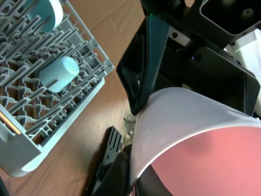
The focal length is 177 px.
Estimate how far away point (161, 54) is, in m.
0.131
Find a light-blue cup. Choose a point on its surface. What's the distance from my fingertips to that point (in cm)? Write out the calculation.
Where the fingertips would meet: at (129, 160), depth ≈ 9.5 cm
Light-blue cup: at (59, 73), depth ≈ 44.3 cm
Forward = object depth − fingertip depth = 44.3 − 9.5 = 34.8 cm
Right of the fingertips ≈ -17.9 cm
Down from the fingertips ≈ -9.5 cm
Straight-line distance = √(forward² + right² + down²) = √(34.8² + (-17.9)² + (-9.5)²) = 40.3 cm
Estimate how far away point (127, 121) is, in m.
0.832
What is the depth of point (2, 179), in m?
0.313
